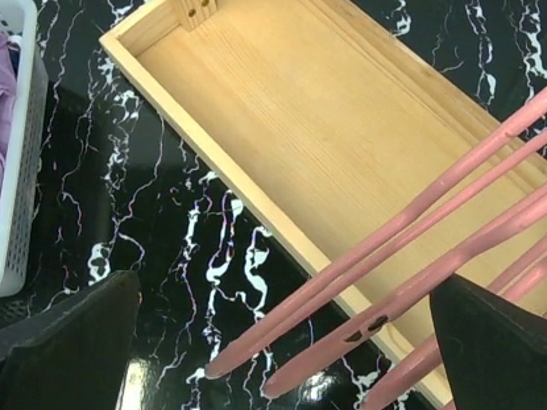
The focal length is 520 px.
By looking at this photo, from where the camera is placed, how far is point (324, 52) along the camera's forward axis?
2.001ft

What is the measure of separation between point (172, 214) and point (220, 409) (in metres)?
0.209

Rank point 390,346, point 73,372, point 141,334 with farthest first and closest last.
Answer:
point 141,334 → point 390,346 → point 73,372

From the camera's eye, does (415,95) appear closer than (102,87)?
Yes

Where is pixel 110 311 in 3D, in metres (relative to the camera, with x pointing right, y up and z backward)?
(-0.040, -0.026, -0.127)

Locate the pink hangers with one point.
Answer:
(476, 243)

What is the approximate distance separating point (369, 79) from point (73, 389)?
0.539m

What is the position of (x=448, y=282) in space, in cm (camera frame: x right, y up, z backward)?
(4.6, -2.0, -13.4)

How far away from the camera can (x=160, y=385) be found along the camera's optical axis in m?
0.504

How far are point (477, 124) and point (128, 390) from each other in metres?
0.437

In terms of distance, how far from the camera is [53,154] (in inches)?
23.92

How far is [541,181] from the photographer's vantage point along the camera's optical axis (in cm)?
49.2

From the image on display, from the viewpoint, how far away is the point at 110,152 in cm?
60.1

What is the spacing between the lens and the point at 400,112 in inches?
22.52

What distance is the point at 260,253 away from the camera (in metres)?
0.539

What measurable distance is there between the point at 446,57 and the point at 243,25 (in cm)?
24.6

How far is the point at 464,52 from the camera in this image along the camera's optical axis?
598 mm

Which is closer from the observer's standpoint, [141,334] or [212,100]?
[141,334]
